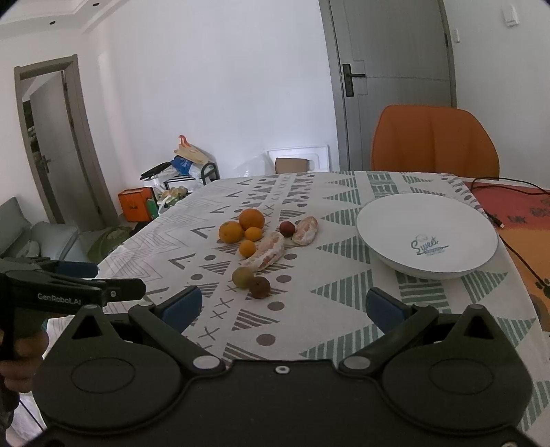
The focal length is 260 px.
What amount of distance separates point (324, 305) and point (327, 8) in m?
1.84

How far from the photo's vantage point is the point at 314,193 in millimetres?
528

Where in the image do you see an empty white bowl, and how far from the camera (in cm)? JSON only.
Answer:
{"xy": [395, 220], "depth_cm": 36.6}

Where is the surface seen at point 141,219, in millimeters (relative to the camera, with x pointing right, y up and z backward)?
(-1448, 86, -2369)

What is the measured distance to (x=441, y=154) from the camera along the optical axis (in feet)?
2.42

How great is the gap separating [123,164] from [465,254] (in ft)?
9.51

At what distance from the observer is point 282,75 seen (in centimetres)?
158.1

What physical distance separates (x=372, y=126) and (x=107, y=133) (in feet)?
8.32

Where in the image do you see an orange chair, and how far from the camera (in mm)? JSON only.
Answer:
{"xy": [435, 143], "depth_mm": 741}

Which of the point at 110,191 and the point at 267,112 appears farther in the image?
the point at 110,191

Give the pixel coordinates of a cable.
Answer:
(522, 259)

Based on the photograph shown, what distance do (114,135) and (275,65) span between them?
183.0 cm

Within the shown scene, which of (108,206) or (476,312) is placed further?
(108,206)

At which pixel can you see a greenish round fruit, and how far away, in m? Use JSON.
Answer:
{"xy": [243, 276], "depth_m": 0.306}

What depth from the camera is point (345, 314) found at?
25.2cm

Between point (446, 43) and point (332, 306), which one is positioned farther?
point (446, 43)

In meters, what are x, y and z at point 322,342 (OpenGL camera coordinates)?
(0.038, -0.109, -0.225)

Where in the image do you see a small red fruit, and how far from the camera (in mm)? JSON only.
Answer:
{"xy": [287, 229], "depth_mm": 396}

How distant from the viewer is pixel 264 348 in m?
0.23

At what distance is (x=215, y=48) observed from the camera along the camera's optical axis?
1561 mm

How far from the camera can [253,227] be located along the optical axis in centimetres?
41.4

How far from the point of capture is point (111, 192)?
2344 mm
